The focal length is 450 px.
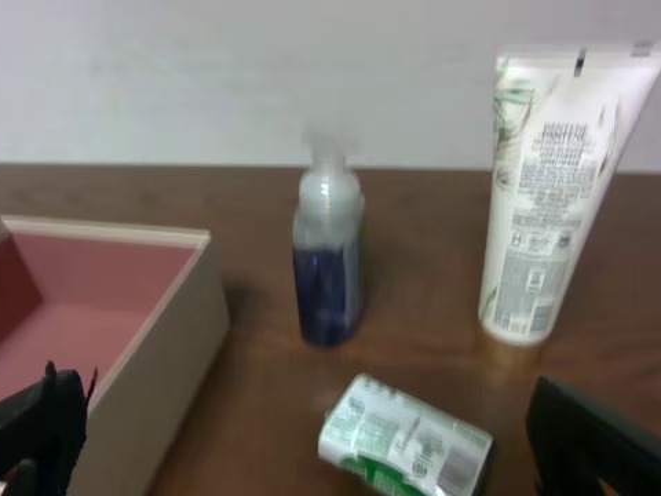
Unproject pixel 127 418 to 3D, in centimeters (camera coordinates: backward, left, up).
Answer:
(-22.7, 10.6, -8.9)

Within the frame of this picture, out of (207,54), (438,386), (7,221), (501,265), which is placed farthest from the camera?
(207,54)

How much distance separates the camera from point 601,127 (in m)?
0.235

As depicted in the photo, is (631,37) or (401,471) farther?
(631,37)

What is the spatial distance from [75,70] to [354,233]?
52.4cm

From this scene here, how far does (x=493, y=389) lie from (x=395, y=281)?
0.130m

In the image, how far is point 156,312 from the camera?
25.2 cm

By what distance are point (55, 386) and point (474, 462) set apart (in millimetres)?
219

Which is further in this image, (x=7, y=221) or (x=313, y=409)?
(x=7, y=221)

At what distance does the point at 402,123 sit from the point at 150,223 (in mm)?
336

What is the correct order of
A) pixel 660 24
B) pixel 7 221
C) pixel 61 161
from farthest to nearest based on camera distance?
1. pixel 61 161
2. pixel 660 24
3. pixel 7 221

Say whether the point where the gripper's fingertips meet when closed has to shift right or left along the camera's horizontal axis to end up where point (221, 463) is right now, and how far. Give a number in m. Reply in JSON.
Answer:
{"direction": "left", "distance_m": 0.062}

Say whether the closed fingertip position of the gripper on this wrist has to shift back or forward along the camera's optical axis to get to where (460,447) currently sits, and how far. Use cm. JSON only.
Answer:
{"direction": "forward", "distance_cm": 14.9}

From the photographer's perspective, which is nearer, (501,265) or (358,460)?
(358,460)

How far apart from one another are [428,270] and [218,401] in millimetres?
222

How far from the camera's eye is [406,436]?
0.811 ft

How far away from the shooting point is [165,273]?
341 mm

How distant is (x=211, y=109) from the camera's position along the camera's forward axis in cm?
60.0

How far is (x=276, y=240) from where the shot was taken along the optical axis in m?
0.474

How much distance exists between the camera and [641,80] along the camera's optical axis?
22.2 cm

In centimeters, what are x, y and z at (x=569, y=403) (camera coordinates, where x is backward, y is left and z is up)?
(-8.4, -4.4, -2.8)

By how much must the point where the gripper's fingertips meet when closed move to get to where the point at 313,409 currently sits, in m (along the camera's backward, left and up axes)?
(-0.205, 0.006, -0.074)

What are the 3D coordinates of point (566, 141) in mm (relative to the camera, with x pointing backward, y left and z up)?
(-242, -125, 57)

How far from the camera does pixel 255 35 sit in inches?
21.20

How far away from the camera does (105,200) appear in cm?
56.6

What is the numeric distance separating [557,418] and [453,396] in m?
0.232

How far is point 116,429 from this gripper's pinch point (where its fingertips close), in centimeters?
17.0
